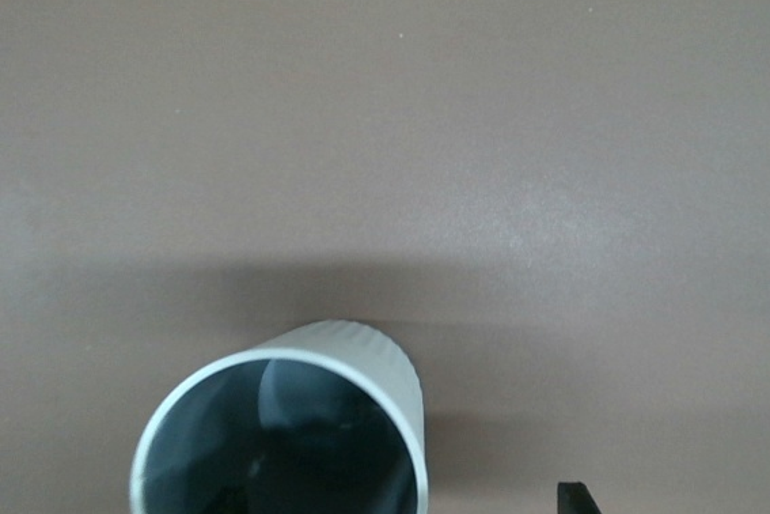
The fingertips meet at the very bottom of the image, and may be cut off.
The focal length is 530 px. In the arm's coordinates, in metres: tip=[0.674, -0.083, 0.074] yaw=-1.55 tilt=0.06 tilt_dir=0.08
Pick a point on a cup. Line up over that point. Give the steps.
Cup: pixel (280, 483)
Going straight down, the gripper lands at: (403, 494)
Offset right in the image ≈ -0.052 m
Offset up in the image ≈ -0.015 m, after correcting for the viewing angle (in raw pixels, the point is above the landing spot)
Image right, in the arm's axes = (cos(yaw), sin(yaw)) = (cos(-1.55), sin(-1.55)) = (0.021, -1.000)
Image up, in the arm's axes = (-sin(yaw), cos(yaw)) = (1.000, 0.021)
Move = offset right × image right + offset up × image up = -0.052 × (0.021, -1.000) + (-0.015) × (1.000, 0.021) = (-0.016, 0.052) m
New position = tip + move = (0.674, -0.083) + (-0.016, 0.052) = (0.658, -0.031) m
Length of the move = √((-0.016)² + 0.052²) = 0.054 m
Lined up already (within 0.02 m)? 0.054 ≥ 0.02, so no
